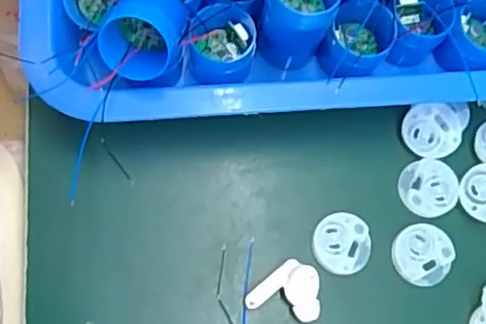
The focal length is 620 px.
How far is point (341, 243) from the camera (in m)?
0.270
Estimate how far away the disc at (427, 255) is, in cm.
27.2
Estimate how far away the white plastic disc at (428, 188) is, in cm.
28.2
